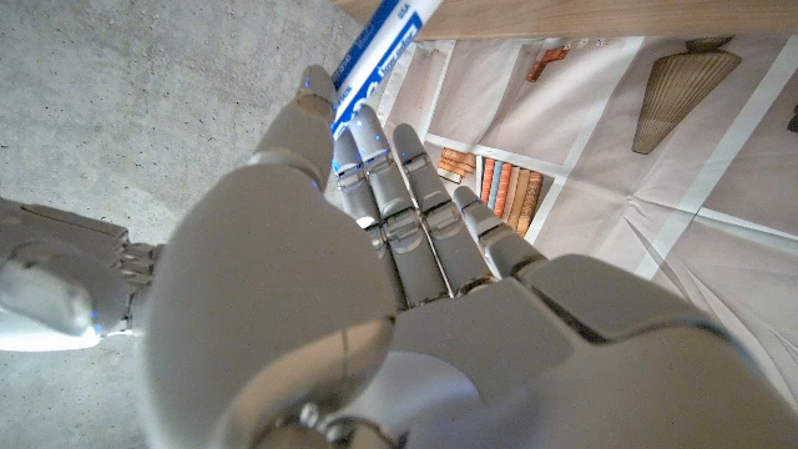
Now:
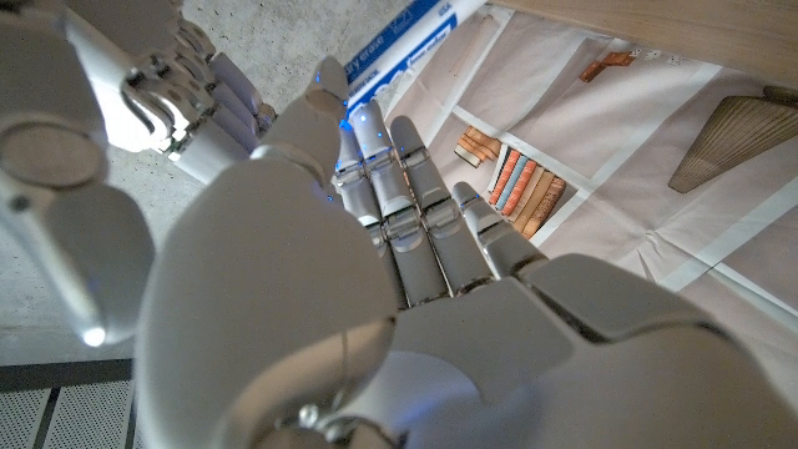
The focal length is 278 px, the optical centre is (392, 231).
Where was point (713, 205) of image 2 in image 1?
[677, 156]
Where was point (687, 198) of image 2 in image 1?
[653, 157]
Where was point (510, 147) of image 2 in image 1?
[484, 157]
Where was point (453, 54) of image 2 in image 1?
[413, 90]
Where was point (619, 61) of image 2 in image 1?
[555, 56]
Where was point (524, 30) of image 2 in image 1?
[468, 53]
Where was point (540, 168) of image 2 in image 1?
[516, 168]
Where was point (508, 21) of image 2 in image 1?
[452, 50]
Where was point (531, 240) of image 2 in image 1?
[527, 236]
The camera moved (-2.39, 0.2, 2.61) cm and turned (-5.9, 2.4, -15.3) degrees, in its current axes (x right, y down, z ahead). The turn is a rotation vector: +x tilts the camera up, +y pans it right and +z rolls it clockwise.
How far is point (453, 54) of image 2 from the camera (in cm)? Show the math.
Same point in image 1: (413, 90)
Lens distortion: small, but non-square pixels can throw off triangulation
Depth by eye ≈ 69.1 cm
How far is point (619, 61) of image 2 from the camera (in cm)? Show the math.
Same point in image 1: (555, 56)
Lens distortion: small, but non-square pixels can throw off triangulation
Depth by eye ≈ 42.8 cm
